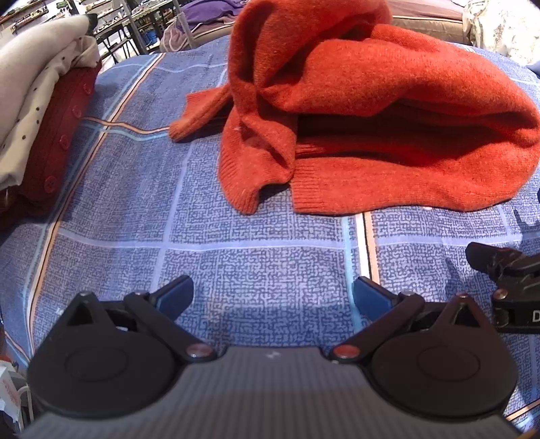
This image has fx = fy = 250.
(1) Assess if the spot at (388, 133) is at a larger distance from the camera than the spot at (322, 338).
Solution: yes
(2) Assess if the spot at (354, 71) is at a larger distance from the camera than the spot at (90, 81).
Solution: no
(3) Assess if the spot at (78, 150) is at a larger distance from the camera than the spot at (390, 286).
Solution: yes
(4) Distance of the spot at (107, 34) from the lens (centimeters)? Number only.
Solution: 223.9
(5) How far are the spot at (354, 71) and the spot at (388, 133) from each other (centimeters)? Number only.
Solution: 7.2
(6) How far apart are the spot at (90, 81) and the spot at (107, 34) in real space, point to point (centimeters)? Number only.
Solution: 375.0
(7) Can you estimate how far the spot at (390, 286) is from the spot at (322, 338) (centimeters)? Number only.
Solution: 5.7
